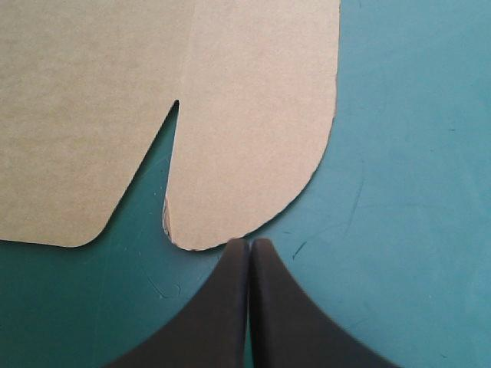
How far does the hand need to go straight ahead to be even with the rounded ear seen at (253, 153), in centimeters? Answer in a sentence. The gripper's remaining advance to be level with the rounded ear seen at (253, 153) is 10.7 cm.
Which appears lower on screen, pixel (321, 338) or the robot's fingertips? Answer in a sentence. Pixel (321, 338) is lower in the picture.
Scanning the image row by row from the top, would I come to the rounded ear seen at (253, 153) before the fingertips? Yes.
